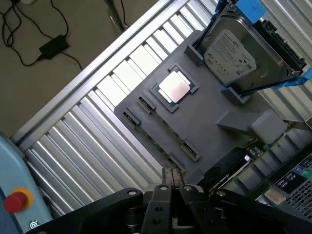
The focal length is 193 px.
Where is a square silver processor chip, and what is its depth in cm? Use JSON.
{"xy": [175, 87], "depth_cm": 31.9}
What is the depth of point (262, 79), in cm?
22.8
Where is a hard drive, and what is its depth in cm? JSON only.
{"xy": [239, 48], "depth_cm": 21.8}
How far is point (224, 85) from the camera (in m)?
0.327
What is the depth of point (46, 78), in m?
1.190
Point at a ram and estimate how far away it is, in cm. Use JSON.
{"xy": [152, 140], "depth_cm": 33.6}
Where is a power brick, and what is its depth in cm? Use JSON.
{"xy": [54, 46], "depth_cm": 116.4}
